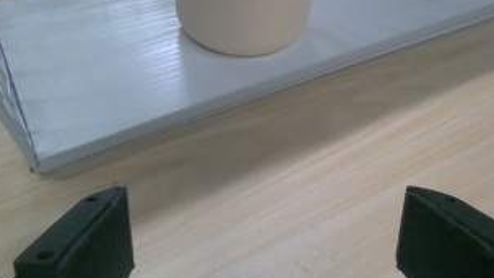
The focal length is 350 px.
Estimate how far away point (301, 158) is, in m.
0.195
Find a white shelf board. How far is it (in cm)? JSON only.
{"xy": [117, 80], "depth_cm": 20.0}
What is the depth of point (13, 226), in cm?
16.3
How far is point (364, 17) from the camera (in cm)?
24.8
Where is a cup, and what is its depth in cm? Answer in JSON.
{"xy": [244, 21], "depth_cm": 19.5}
